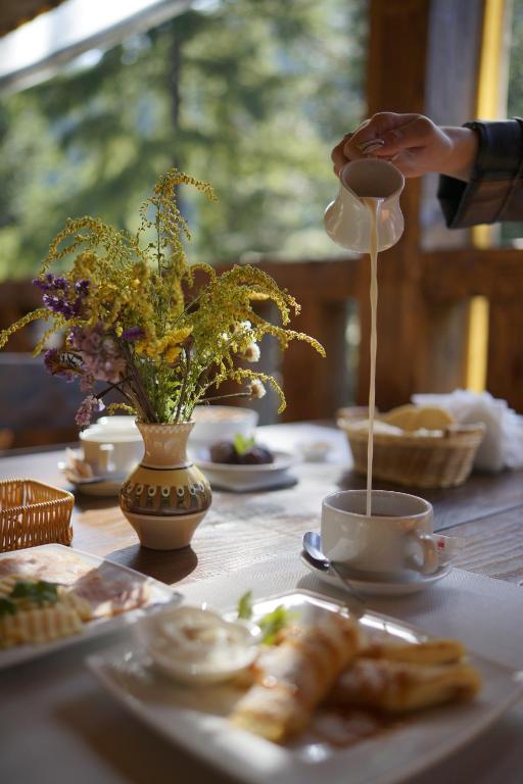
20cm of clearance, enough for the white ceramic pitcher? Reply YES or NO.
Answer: YES
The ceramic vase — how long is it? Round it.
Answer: approx. 14cm
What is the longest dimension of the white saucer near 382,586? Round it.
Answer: approx. 14cm
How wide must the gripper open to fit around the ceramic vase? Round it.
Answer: approx. 10cm
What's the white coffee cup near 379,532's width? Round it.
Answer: approx. 12cm
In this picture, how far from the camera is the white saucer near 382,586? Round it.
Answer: approx. 113cm
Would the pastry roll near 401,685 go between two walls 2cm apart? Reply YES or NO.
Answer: NO
